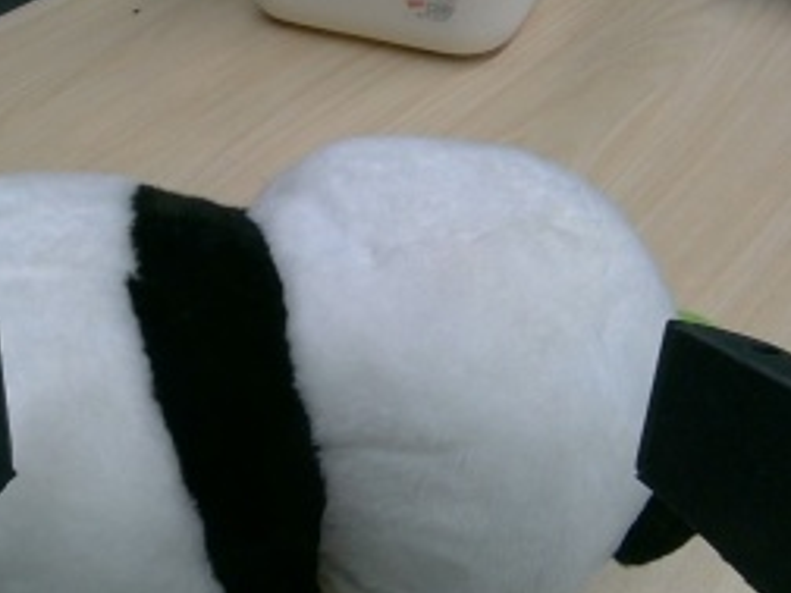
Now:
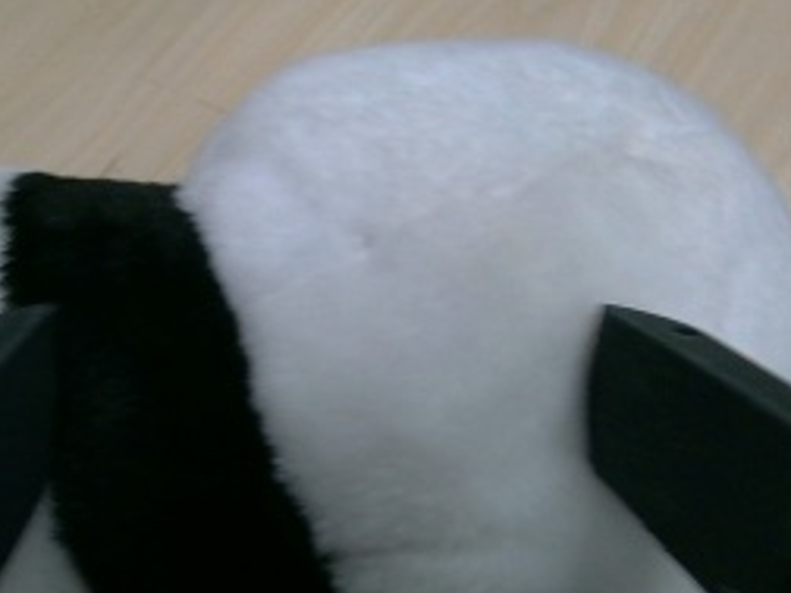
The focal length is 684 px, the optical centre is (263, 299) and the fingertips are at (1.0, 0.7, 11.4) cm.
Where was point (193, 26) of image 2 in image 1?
[266, 124]
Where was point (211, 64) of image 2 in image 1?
[277, 152]
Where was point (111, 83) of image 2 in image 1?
[196, 153]
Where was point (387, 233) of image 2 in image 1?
[387, 248]
